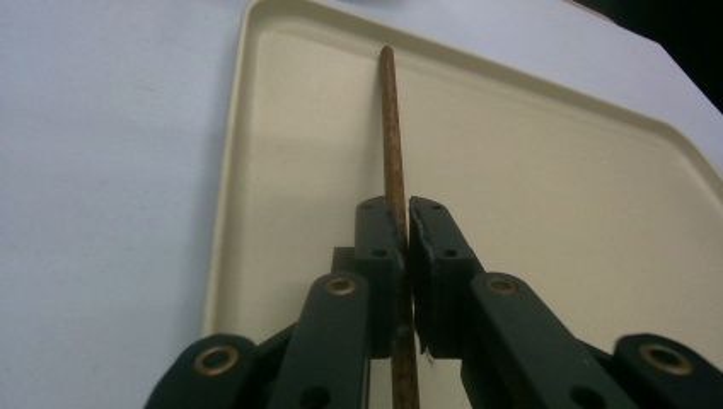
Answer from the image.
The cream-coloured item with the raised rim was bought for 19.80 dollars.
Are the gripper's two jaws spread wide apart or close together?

Close together

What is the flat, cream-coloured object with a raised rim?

A tray

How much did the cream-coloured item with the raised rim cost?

It cost 19.80 dollars.

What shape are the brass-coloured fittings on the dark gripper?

Round

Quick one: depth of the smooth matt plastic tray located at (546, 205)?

Approximately 20.4cm.

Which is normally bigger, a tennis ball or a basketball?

A basketball

